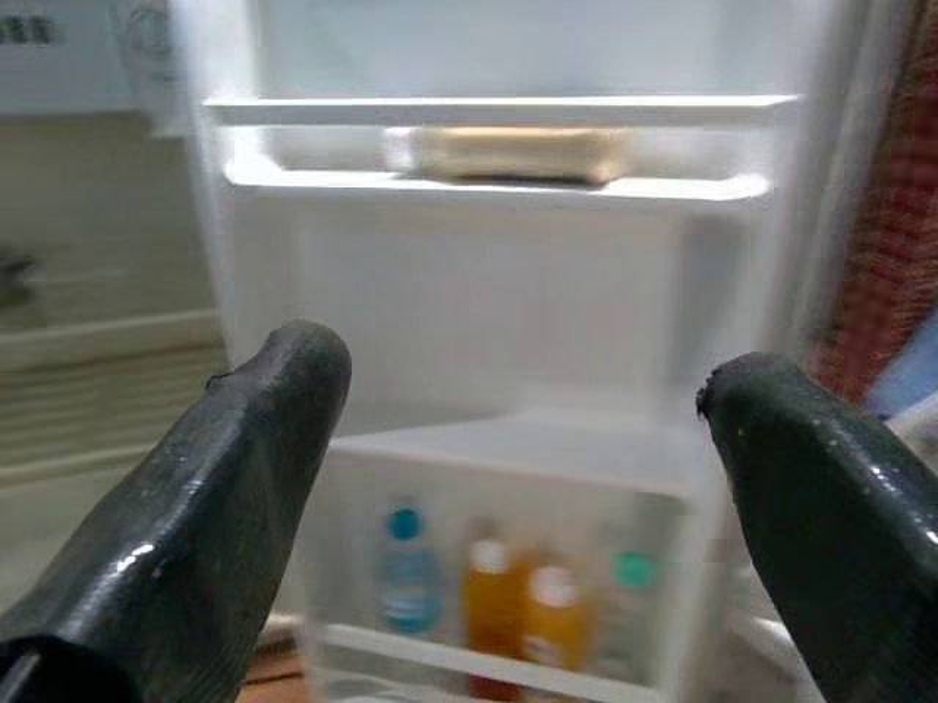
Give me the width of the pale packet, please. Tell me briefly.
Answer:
I'd put it at 3.1 cm.
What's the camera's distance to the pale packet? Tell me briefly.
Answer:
34.2 cm, roughly.
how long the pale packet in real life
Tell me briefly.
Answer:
About 14.6 cm, I think.
